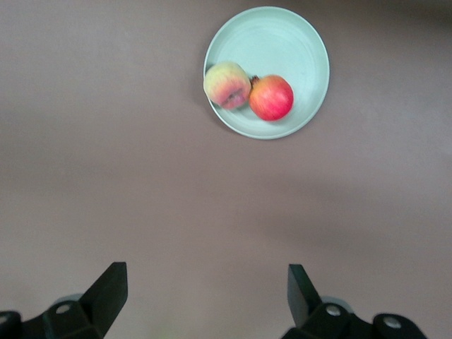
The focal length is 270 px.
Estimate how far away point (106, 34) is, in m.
0.500
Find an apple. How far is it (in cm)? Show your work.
Position in the image: (270, 97)
Edge pixels: (261, 78), (281, 118)
Size in pixels = sqrt((281 - 261)^2 + (118 - 78)^2) = 45 px
True size: about 7.7 cm
Distance from the camera = focal length * true size / size in pixels = 270 * 7.7 / 45 = 46.2 cm
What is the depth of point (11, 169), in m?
0.560
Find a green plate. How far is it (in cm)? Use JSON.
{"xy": [282, 39], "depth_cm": 49.5}
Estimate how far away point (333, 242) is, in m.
0.584
